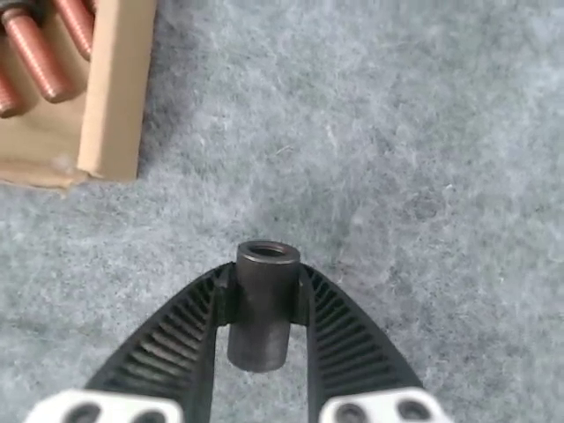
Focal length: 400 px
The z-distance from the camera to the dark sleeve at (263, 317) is 117 mm.
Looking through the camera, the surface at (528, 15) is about 151 mm away.
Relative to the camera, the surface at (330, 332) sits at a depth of 98 mm.
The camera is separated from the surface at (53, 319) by 143 mm.
